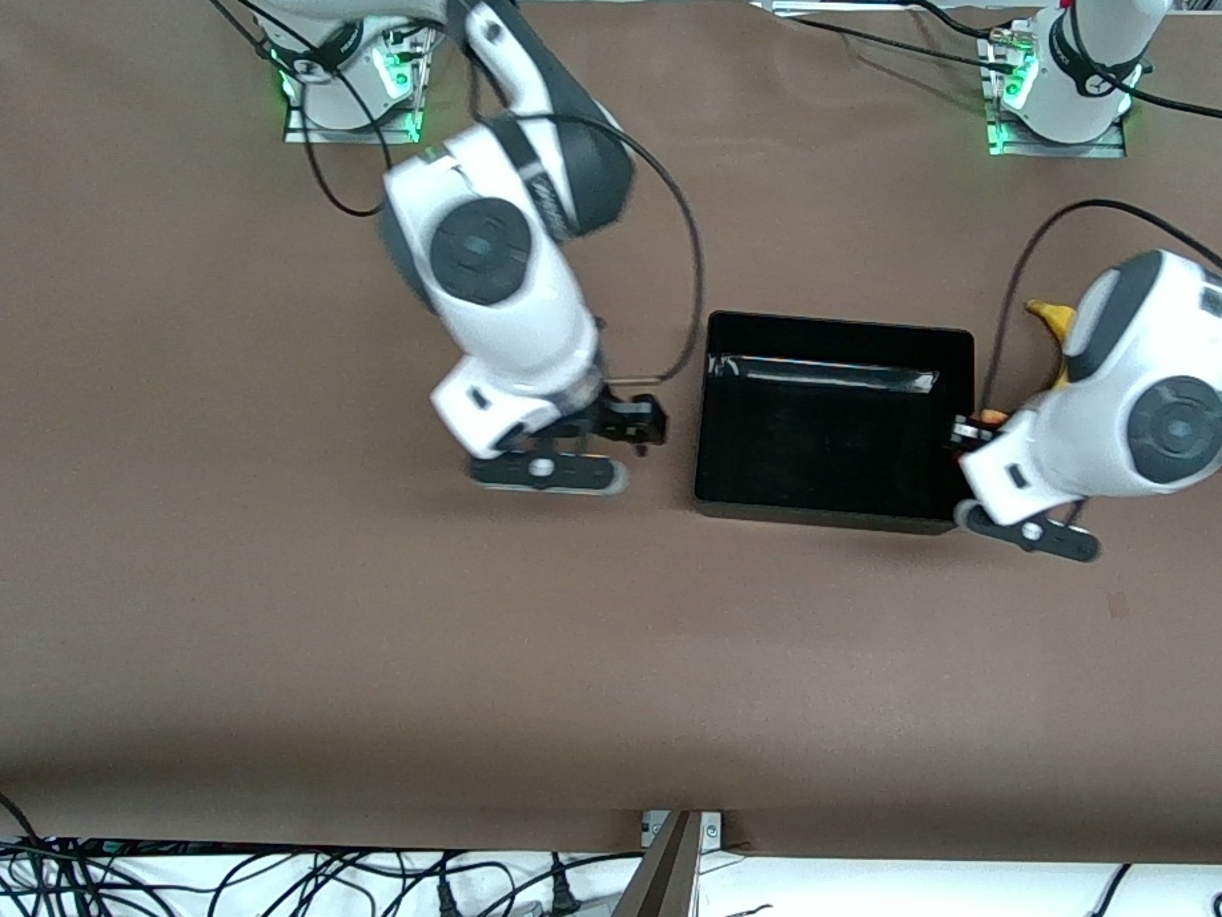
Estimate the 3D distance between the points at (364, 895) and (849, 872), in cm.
53.5
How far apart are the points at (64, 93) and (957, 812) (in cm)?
156.8
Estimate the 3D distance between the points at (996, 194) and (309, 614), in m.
1.064
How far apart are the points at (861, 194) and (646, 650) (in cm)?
69.3
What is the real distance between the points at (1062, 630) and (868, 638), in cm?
23.3
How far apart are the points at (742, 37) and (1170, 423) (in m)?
0.978
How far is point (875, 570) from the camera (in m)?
1.061
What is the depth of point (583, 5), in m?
1.328
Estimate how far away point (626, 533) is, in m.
1.073
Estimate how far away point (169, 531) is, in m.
1.073
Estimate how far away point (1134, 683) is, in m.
1.016
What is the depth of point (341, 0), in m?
0.608
